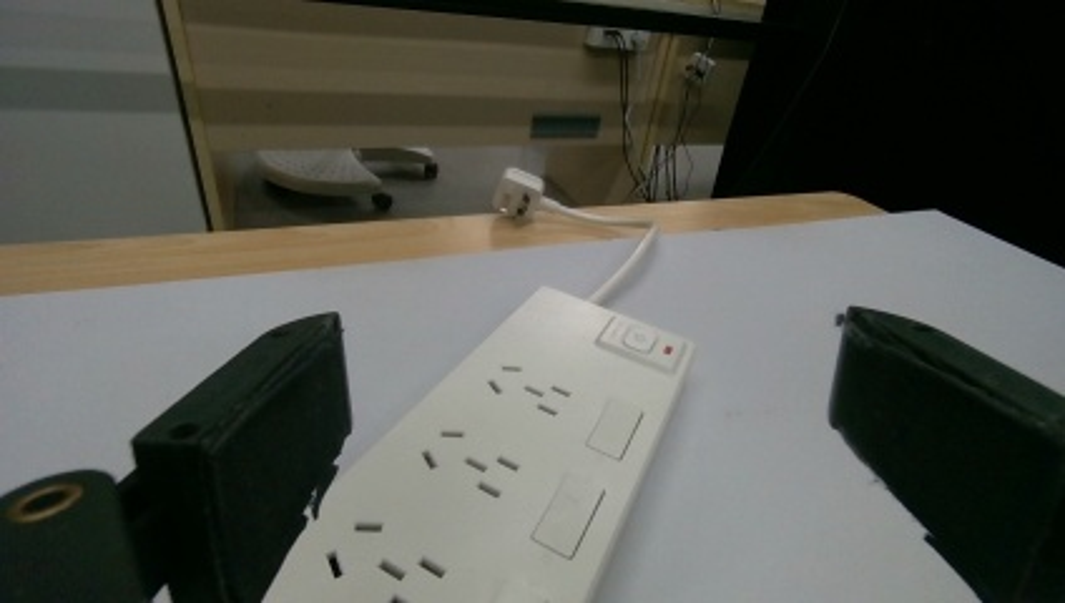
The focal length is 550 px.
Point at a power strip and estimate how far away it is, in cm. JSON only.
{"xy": [475, 511], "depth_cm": 17.1}
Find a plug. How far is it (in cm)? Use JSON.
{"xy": [518, 192], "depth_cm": 43.6}
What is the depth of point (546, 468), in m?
0.188
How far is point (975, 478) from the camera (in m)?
0.066
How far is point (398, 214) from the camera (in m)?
1.692
